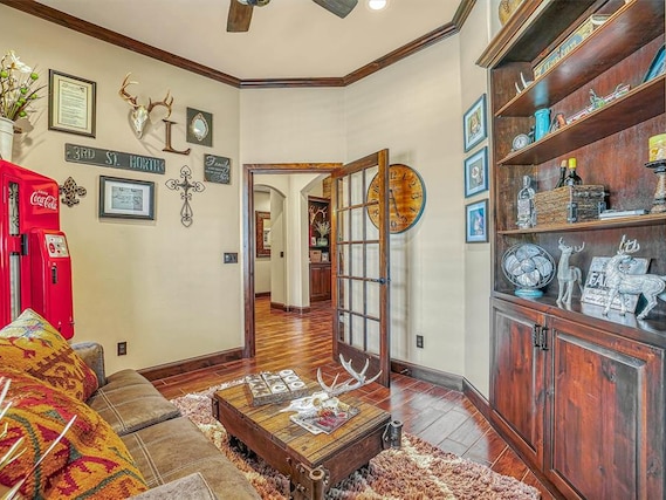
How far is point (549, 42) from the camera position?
202cm

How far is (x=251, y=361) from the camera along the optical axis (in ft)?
11.9

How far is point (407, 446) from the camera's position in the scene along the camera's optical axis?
2021 millimetres

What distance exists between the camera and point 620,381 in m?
1.27

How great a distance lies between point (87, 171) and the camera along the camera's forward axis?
2813 mm

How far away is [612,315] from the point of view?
1412mm

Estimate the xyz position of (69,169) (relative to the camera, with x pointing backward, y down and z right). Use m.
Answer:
(-2.73, -0.62, -2.03)

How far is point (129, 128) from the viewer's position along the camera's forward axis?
3.04 meters

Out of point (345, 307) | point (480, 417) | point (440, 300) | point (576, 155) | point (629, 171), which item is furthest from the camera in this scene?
point (345, 307)

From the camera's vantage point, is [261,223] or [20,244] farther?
[261,223]

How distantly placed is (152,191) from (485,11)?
2.94m

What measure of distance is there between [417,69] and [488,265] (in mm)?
1878

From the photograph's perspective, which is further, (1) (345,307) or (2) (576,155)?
(1) (345,307)

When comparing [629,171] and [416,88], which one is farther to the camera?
[416,88]

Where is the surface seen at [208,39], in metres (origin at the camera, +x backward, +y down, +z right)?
(-3.02, -1.79, -1.06)

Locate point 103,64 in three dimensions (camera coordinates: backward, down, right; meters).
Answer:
(-2.90, -1.51, -1.88)

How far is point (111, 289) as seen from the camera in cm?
293

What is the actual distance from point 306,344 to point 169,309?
5.52 ft

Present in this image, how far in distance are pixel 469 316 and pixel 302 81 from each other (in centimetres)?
284

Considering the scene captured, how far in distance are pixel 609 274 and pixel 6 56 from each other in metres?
3.72

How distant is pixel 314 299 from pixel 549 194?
572 centimetres

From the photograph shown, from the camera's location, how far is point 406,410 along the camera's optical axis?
2.53 metres

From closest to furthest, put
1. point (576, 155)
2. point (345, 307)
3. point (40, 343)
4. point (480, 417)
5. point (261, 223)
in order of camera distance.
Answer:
point (40, 343)
point (576, 155)
point (480, 417)
point (345, 307)
point (261, 223)
